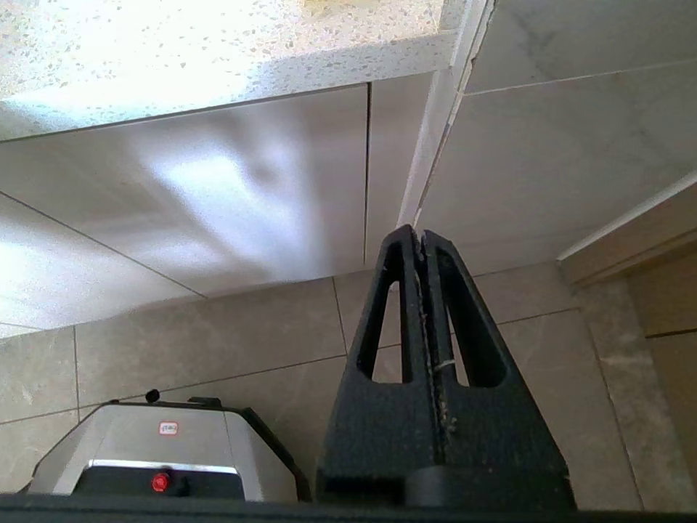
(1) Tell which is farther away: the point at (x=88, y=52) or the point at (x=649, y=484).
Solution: That would be the point at (x=649, y=484).
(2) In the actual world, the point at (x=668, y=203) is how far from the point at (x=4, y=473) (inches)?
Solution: Close to 63.6 inches.
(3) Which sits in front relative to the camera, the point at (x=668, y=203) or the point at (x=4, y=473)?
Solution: The point at (x=668, y=203), I think.
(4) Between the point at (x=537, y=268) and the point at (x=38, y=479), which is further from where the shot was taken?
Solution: The point at (x=537, y=268) is deeper.
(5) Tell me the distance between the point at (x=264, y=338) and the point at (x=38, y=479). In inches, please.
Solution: About 22.8 inches.
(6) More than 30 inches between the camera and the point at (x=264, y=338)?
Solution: Yes
